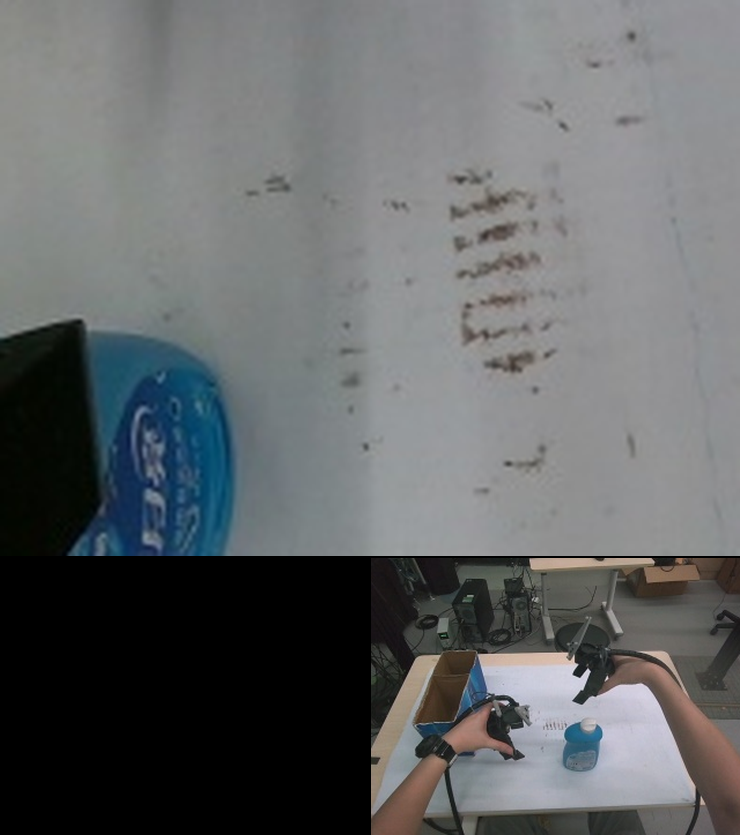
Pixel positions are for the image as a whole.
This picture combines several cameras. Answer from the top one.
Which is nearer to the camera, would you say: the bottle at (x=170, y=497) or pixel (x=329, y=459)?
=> The bottle at (x=170, y=497)
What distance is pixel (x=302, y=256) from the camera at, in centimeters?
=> 29.0 centimeters
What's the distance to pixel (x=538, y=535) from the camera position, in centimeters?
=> 26.4 centimeters
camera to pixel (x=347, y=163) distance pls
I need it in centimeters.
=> 29.4 centimeters
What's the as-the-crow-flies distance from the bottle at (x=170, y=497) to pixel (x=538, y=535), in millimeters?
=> 120 millimeters
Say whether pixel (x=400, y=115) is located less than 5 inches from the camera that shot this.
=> No
